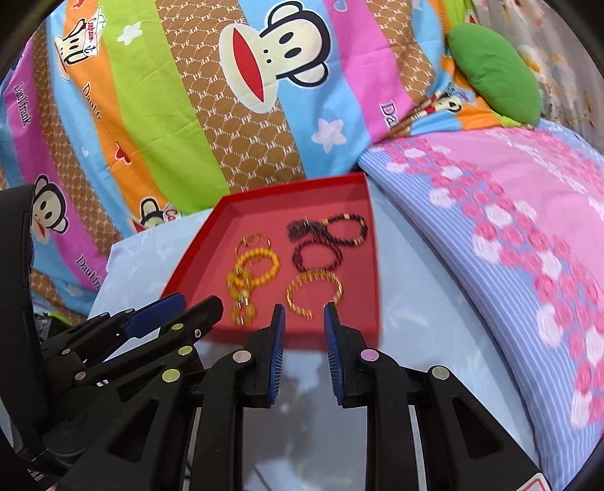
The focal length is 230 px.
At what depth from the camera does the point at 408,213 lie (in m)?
0.271

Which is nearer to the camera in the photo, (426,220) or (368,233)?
(426,220)

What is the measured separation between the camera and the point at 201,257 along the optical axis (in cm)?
31.9

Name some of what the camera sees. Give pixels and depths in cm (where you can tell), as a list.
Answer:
- striped cartoon monkey quilt [227, 94]: 30.3 cm
- green cushion [495, 72]
- pink flowered pillow [510, 234]
- shallow red tray [372, 264]
- gold bangle [315, 291]

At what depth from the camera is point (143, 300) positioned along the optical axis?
0.323 meters

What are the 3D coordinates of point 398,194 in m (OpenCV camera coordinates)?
(0.127, -0.079, 0.287)

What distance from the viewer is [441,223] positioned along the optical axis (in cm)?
22.2

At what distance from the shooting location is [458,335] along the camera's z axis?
0.169 meters

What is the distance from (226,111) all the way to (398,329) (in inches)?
15.46

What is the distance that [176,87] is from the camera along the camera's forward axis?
28.8 centimetres

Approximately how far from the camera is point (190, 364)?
2.95 inches

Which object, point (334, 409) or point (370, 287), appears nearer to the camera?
point (334, 409)

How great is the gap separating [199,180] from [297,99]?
228mm

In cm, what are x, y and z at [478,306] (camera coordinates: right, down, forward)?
(16.0, 4.8, 16.6)

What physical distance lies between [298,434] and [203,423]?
148 millimetres

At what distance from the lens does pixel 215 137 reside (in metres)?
0.348

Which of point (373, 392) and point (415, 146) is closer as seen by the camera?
point (373, 392)

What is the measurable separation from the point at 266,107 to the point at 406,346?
38.3cm
